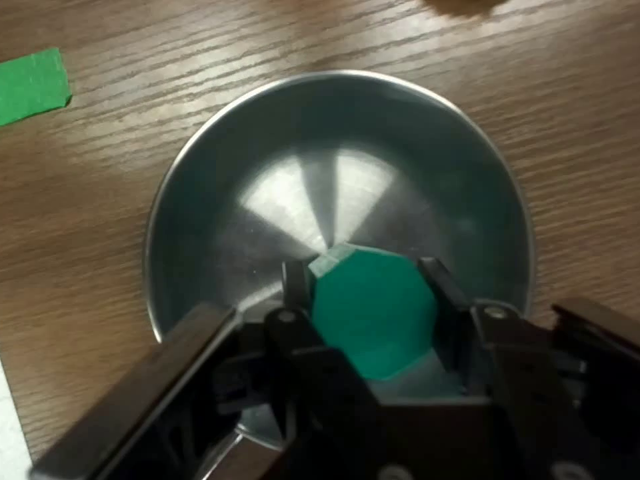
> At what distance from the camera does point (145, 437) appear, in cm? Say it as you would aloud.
eight centimetres
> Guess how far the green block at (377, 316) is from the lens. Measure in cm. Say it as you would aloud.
sixteen centimetres
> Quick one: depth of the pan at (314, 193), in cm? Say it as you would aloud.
nineteen centimetres
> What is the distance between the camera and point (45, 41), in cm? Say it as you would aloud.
nineteen centimetres
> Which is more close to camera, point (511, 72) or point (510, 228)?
point (510, 228)
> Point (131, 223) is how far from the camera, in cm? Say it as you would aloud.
twenty centimetres
